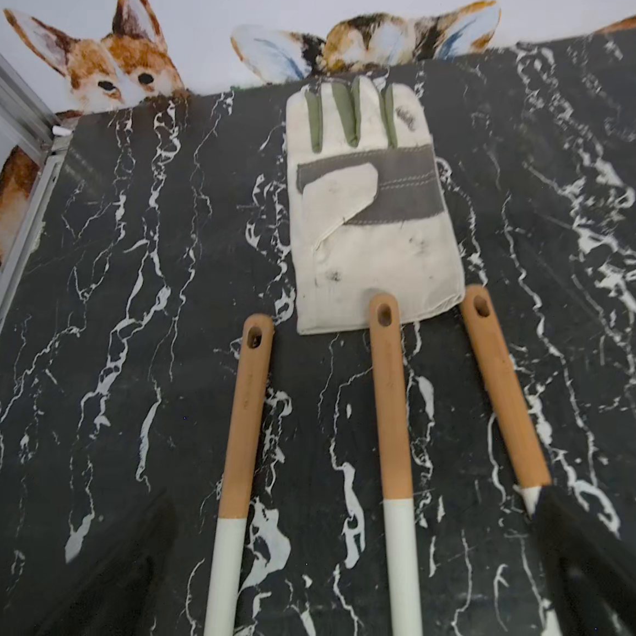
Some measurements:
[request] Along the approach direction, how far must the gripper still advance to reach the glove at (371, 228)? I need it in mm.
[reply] 232 mm
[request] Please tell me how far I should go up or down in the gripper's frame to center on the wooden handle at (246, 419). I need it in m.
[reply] Down: 0.084 m
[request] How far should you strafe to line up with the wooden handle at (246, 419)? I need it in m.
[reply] Left: 0.072 m
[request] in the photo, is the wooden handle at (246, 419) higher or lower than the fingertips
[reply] Higher
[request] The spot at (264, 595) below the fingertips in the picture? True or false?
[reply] True
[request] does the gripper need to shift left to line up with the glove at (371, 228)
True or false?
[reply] False
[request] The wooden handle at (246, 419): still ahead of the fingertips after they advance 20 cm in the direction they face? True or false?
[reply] False
